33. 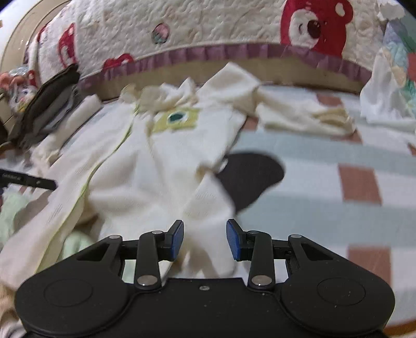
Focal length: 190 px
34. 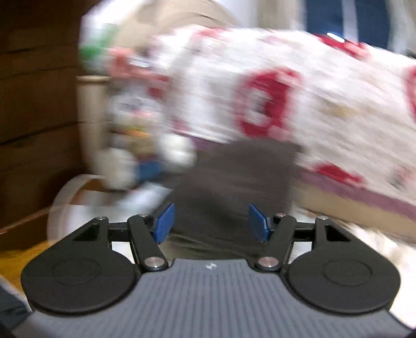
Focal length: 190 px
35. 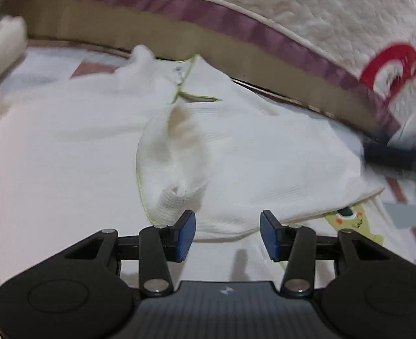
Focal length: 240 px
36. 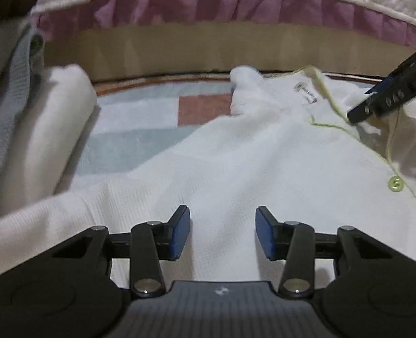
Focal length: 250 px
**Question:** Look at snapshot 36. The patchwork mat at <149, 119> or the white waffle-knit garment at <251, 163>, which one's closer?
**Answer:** white waffle-knit garment

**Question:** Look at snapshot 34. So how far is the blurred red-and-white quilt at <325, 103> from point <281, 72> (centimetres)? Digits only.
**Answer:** 17

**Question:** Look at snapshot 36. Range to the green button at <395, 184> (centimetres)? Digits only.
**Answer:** 19

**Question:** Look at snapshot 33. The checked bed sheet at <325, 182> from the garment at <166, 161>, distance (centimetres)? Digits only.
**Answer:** 24

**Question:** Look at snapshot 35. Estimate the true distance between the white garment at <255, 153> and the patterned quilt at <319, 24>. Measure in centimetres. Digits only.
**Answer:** 31

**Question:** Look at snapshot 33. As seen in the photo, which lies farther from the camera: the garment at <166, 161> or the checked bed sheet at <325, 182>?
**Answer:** garment

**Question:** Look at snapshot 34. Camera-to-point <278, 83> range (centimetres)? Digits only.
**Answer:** 54

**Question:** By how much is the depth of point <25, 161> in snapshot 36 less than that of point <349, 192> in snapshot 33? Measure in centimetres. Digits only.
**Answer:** 5

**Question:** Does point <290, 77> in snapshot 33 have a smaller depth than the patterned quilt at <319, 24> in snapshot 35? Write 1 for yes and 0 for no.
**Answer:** 0

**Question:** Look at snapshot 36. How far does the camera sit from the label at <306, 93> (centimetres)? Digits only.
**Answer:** 31

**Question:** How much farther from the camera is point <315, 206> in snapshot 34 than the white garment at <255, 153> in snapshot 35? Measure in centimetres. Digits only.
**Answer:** 27

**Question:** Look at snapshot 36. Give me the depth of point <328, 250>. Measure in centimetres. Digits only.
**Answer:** 9

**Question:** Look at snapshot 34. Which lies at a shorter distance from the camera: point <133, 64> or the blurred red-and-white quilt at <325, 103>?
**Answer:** blurred red-and-white quilt at <325, 103>

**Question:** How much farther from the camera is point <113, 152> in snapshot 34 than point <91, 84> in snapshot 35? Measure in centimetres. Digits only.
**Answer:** 23

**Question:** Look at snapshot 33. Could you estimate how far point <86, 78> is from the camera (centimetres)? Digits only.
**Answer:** 63

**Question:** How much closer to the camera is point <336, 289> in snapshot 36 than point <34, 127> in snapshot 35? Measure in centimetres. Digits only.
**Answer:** 16

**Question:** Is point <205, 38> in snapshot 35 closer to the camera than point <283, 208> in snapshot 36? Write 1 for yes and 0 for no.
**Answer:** 0

